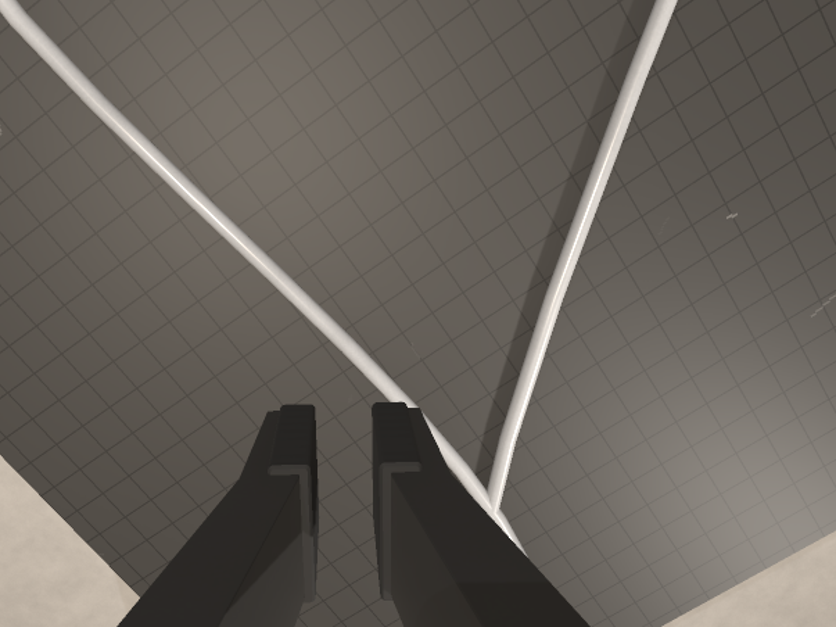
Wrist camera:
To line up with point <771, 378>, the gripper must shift right.
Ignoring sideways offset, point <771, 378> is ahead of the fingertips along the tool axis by 10.5 cm.
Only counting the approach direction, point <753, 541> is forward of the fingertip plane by 10.7 cm.
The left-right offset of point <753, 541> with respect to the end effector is 16.7 cm right.
